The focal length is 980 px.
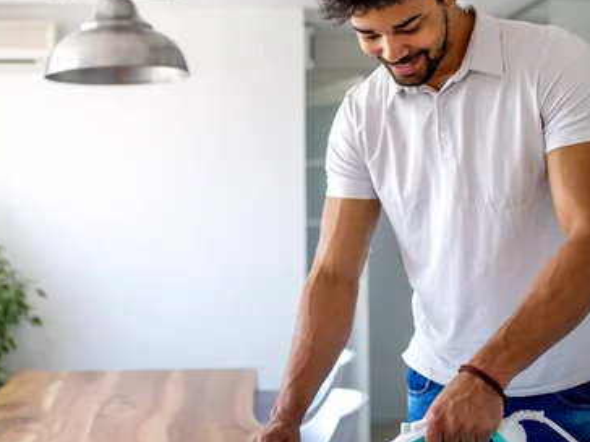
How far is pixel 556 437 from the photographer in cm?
164

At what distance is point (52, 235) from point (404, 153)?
3.59 m

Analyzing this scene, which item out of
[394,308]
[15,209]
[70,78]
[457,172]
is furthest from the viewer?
[394,308]

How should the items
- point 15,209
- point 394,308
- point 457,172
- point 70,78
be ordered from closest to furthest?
point 457,172 < point 70,78 < point 15,209 < point 394,308

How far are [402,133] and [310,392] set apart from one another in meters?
0.49

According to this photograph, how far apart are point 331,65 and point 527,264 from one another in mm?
4479

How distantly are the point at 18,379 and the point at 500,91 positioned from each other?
8.58 ft

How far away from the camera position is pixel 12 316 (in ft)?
15.4

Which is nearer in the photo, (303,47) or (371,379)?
(303,47)

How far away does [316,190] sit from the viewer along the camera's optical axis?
5.87 meters

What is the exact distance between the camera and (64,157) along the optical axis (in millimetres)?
5049

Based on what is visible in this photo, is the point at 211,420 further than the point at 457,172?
Yes

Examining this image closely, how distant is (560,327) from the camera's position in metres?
1.45

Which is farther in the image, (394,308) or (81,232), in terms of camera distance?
(394,308)

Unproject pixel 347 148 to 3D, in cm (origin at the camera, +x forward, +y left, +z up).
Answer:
(186, -10, 14)

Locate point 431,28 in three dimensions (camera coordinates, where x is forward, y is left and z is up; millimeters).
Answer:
(1598, -221, 313)

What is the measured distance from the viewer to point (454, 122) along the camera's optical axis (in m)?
1.71

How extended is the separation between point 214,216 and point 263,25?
104cm

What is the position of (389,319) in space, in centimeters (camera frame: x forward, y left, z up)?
(633, -60, -63)

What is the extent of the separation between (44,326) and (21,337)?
137 mm

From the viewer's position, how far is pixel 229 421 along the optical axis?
2.99 meters

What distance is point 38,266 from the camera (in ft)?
16.6

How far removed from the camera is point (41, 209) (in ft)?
16.5
